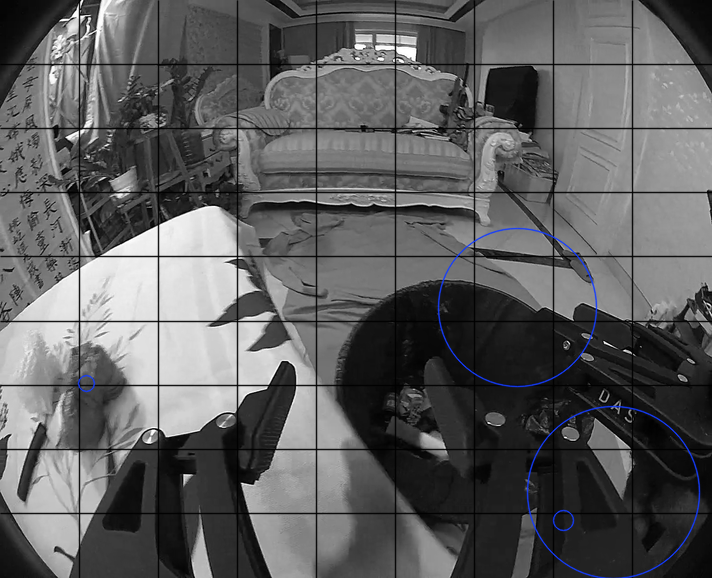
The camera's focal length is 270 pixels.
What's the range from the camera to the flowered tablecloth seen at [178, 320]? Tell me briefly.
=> Maybe 19 cm.
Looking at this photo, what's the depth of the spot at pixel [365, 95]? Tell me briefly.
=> Depth: 164 cm.
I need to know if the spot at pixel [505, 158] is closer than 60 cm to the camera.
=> Nope.
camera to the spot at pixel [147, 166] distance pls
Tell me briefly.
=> Depth: 85 cm.
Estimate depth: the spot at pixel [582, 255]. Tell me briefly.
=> 148 cm from the camera.
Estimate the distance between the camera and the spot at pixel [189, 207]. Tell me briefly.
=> Depth: 121 cm.
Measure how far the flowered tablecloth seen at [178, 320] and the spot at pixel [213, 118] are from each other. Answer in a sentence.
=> I'd say 320 cm.
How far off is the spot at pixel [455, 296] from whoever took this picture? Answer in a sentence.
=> Its depth is about 33 cm.
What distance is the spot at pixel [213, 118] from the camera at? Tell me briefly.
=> Roughly 220 cm.
